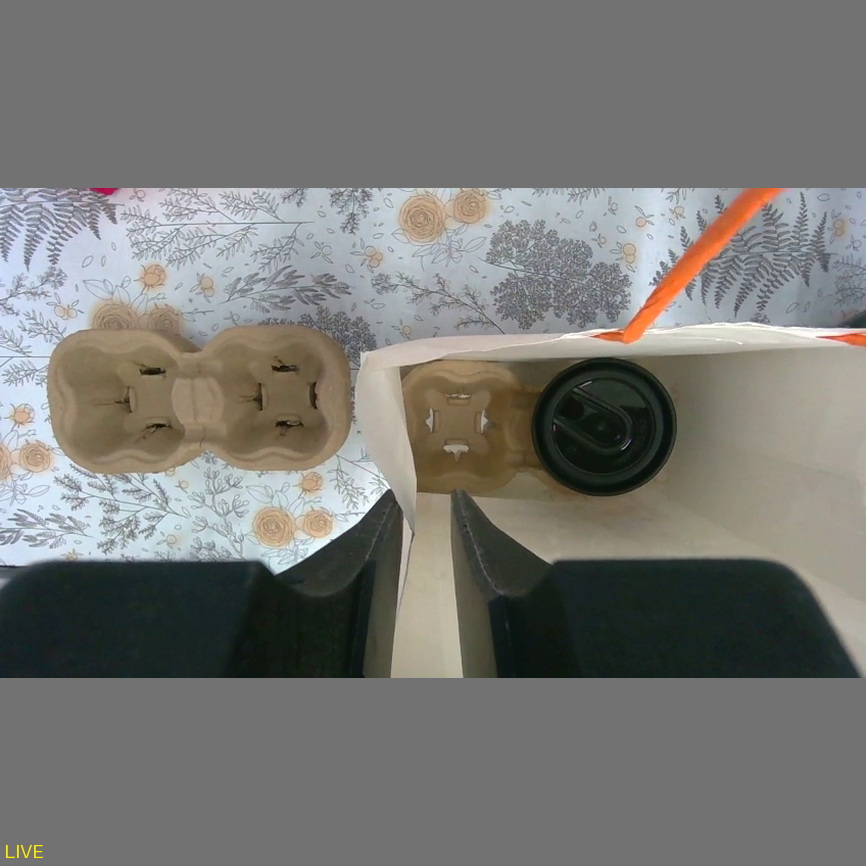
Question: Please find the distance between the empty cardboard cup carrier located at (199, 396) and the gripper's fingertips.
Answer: approximately 9.5 inches

